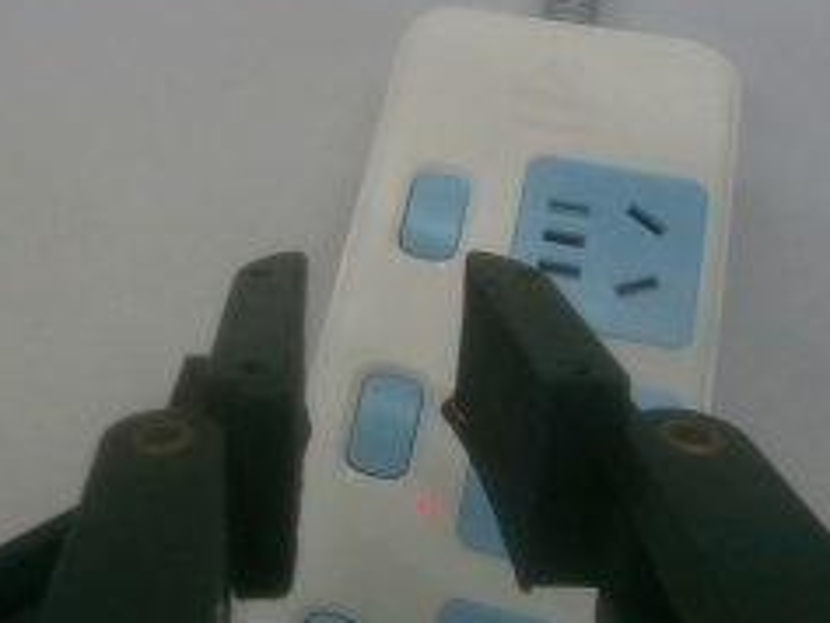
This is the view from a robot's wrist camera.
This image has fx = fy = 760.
Query: Report the longest visible dimension of one of the small blue switches. [inches]
Result: approximately 0.7 in
Query: What's the actual width across one of the small blue switches (inches)?
Result: approximately 0.4 in
Query: What is the Euclidean distance between the tiny red light at (425, 509) and the white power strip at (555, 120) (inches)?
Result: approximately 3.2 in
